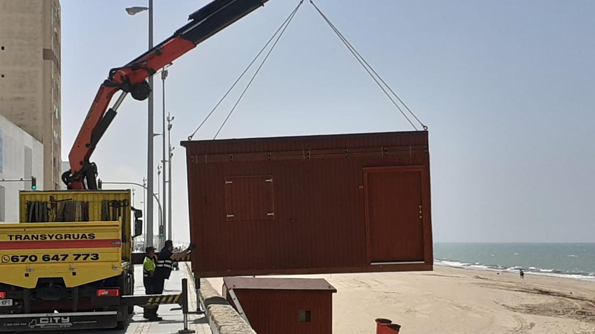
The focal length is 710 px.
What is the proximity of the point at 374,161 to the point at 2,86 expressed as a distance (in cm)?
4530

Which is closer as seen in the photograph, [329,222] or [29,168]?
[329,222]

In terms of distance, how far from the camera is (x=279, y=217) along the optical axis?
15352mm

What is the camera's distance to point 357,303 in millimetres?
43781

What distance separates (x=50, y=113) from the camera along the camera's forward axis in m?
58.3

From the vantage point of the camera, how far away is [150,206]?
94.7 feet

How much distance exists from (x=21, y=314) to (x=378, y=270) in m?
7.31

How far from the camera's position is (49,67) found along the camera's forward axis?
2265 inches

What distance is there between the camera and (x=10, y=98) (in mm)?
54000

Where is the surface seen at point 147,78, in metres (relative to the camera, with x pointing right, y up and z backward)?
(-3.68, 2.16, -17.28)

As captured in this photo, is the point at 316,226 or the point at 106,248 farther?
the point at 316,226

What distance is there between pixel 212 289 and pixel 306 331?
4.49 meters

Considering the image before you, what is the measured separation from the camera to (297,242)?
15398mm

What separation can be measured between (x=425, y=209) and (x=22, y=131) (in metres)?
36.8

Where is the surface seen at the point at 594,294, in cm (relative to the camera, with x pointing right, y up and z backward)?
(2407, -1033, -5722)

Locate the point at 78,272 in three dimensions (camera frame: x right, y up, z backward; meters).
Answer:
(-3.79, -1.82, -12.20)

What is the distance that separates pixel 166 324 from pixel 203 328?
1160mm

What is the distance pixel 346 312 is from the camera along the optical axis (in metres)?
38.2

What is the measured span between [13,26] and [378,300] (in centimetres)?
3475

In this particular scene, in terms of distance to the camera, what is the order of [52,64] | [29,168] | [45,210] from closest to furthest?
[45,210], [29,168], [52,64]

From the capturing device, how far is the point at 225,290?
19.1 m

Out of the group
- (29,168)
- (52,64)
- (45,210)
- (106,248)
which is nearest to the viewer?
(106,248)

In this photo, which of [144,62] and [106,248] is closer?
[106,248]
